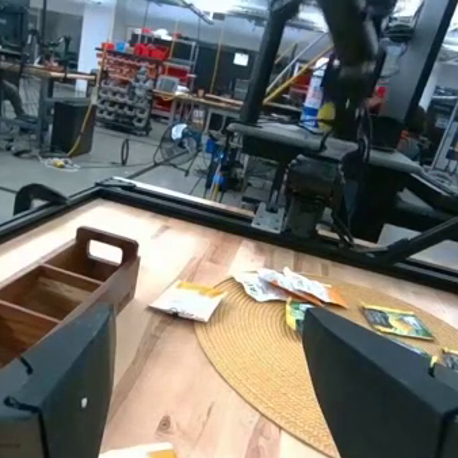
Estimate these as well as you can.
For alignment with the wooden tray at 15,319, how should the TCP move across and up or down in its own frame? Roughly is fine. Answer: 14 centimetres left / 13 centimetres down.
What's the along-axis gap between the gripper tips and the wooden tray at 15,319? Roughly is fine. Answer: Approximately 23 centimetres.
